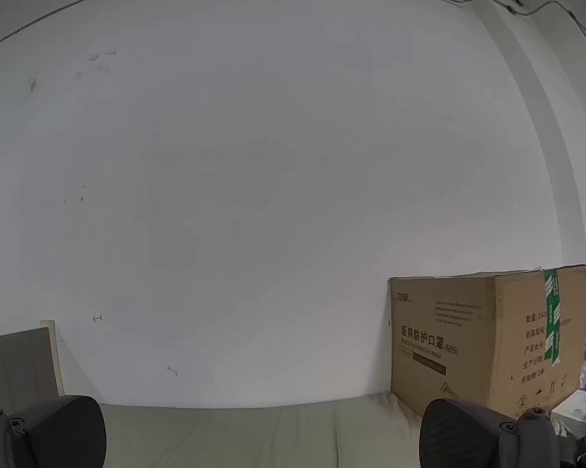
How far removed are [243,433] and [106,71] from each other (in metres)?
1.827

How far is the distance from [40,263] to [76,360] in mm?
498

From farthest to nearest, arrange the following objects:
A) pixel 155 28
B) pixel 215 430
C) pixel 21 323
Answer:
pixel 155 28 > pixel 21 323 > pixel 215 430

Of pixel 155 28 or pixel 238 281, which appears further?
pixel 155 28

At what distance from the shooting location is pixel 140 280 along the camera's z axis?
101.2cm

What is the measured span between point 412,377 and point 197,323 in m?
0.847

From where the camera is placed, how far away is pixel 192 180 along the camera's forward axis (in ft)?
3.616

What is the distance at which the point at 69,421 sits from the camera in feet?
0.179

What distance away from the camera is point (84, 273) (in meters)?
0.985

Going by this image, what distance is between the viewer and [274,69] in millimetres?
1231

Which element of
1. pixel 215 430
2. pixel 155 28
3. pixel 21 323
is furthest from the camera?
pixel 155 28

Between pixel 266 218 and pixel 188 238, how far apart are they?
31.9cm

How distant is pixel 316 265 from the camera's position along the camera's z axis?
109.8 centimetres

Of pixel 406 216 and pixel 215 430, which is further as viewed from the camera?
pixel 406 216

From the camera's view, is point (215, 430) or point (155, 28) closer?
point (215, 430)

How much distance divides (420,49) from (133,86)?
1.589 meters

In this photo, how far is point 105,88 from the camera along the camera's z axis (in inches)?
44.90

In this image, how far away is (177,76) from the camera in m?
1.182

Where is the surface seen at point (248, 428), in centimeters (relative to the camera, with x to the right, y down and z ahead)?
(-13.8, 65.5, 79.2)

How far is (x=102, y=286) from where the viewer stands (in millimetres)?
987

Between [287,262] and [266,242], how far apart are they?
111 millimetres

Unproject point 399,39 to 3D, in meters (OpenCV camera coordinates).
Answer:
(0.645, -1.149, 1.353)

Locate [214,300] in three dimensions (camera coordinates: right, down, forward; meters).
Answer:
(-0.300, 0.255, 1.033)
